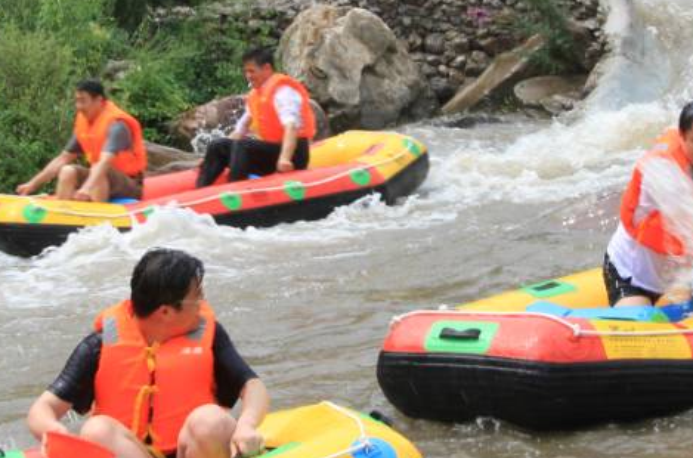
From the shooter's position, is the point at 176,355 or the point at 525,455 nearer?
the point at 176,355

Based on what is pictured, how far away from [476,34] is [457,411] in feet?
30.1

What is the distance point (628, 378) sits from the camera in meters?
6.80

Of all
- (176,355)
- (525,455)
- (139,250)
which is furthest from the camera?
(139,250)

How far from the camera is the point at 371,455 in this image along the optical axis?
5.73m

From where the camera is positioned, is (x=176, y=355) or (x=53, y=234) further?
(x=53, y=234)

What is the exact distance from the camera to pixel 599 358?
6735 mm

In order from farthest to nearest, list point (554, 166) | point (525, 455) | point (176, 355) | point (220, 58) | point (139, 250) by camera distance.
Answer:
point (220, 58) > point (554, 166) > point (139, 250) > point (525, 455) > point (176, 355)

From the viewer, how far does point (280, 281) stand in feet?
32.6

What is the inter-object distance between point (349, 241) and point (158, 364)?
527 centimetres

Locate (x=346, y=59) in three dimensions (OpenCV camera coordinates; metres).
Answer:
(0.00, -1.48, 14.73)

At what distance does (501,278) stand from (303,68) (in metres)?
5.42

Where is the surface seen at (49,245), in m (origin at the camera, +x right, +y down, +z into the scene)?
(-1.91, 0.11, 10.87)

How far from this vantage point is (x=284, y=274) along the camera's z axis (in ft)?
33.1

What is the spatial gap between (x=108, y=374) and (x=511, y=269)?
461 cm

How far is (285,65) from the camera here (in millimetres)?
14868

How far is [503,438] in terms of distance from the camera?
6876 mm

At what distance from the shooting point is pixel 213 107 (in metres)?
13.9

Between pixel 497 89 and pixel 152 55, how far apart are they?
3.14m

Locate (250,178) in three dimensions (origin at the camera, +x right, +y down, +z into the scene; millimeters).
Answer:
(-654, -348, 11532)

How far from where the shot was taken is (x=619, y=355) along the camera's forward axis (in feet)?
22.2

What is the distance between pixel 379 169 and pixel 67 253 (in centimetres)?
229
